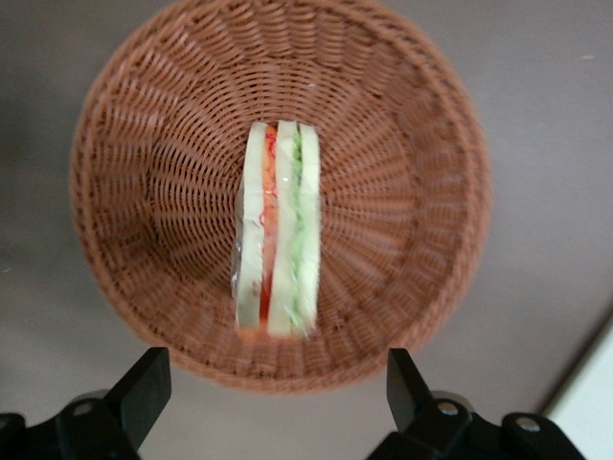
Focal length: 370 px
<question>How far are the gripper fingertips from the basket seen at (x=343, y=67)? Reply in plain English.</question>
<answer>Distance from the fingertips to the basket seen at (x=343, y=67): 208 millimeters.</answer>
